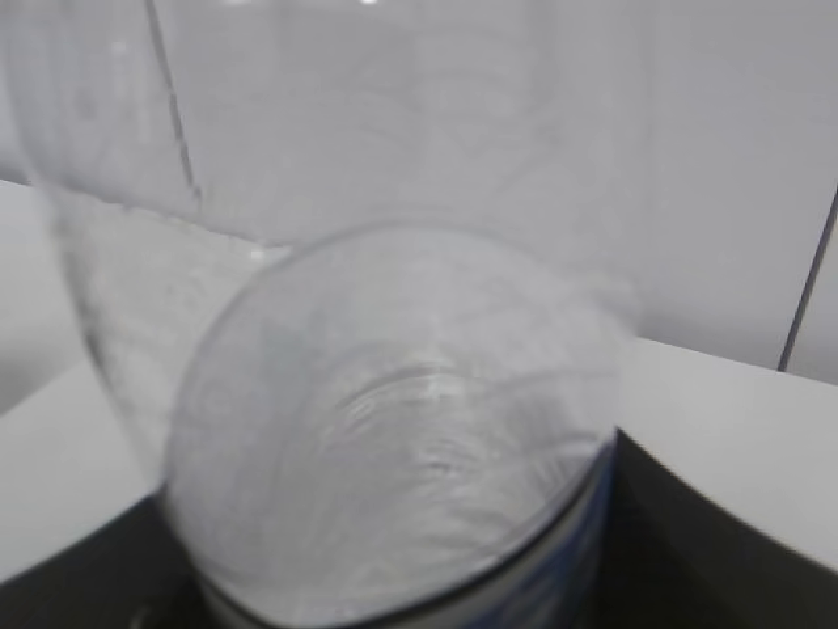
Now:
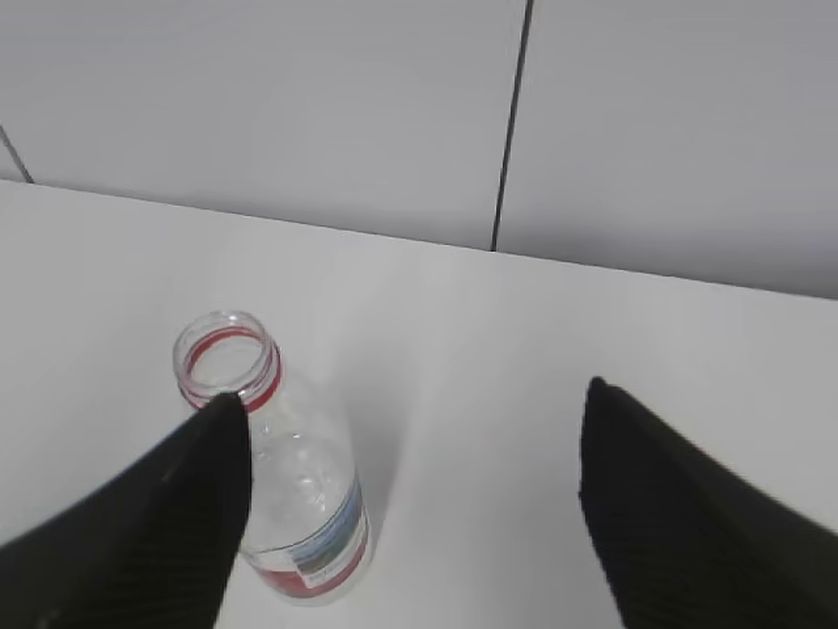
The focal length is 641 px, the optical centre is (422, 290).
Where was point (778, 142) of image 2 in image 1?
out of view
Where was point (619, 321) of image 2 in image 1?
out of view
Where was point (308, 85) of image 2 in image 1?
[543, 98]
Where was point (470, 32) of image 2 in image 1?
out of view
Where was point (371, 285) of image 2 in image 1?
[587, 386]
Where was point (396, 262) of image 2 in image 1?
[626, 364]
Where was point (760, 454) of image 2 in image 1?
out of view
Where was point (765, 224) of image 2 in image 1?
out of view
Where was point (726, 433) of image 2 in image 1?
out of view
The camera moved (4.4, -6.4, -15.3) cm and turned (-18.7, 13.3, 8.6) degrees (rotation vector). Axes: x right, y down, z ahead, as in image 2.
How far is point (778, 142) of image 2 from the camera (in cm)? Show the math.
Same point in image 1: out of view, so can't triangulate
Depth ≈ 40.4 cm
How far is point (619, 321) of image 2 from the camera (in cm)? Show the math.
Same point in image 1: out of view, so can't triangulate
Depth ≈ 47.0 cm
